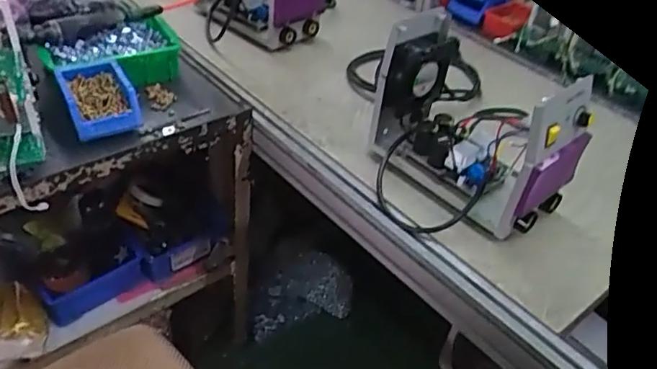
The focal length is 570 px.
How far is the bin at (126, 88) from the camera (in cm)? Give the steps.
Edge pixels: (90, 62), (109, 136)
Actual size ≈ 13.2 cm
Size in the image = √((109 − 90)² + (136 − 62)²) = 76 px
Distance = focal length × actual size ÷ size in the image = 570 × 13.2 ÷ 76 = 99.0 cm
